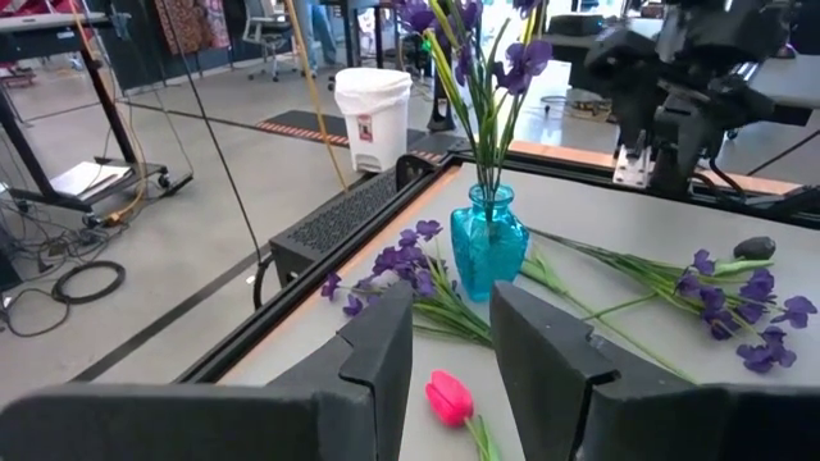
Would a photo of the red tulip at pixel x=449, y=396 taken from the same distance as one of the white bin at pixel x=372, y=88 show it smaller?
yes
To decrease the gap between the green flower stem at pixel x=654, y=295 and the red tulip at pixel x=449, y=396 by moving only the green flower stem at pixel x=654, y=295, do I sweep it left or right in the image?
left
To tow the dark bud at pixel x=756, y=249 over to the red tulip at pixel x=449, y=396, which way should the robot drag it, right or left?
left
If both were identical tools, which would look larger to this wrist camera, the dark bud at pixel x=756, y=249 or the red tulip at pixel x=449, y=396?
the red tulip
